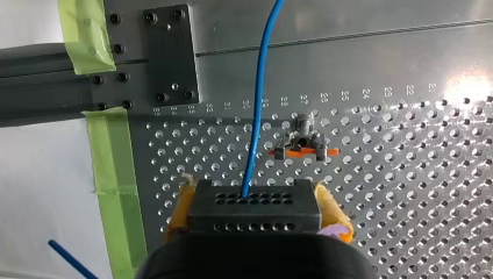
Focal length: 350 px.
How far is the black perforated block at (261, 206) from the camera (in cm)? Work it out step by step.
Physical size ≈ 3.9 cm
Endpoints: (191, 206), (316, 206)
Size in the image = 316 − 191 = 125 px
Depth = focal length × physical size / size in the image = 350 × 3.9 / 125 = 10.9 cm
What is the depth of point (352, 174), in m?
0.360
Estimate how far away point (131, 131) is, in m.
0.390
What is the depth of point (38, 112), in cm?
40.7
